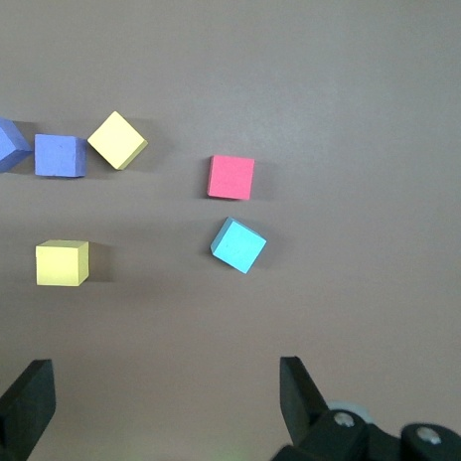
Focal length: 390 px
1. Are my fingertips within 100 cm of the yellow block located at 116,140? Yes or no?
yes
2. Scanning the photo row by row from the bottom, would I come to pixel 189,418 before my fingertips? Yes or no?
yes
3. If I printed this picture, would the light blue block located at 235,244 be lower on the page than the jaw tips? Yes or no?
no
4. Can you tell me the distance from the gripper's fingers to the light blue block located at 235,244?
roughly 40.9 cm
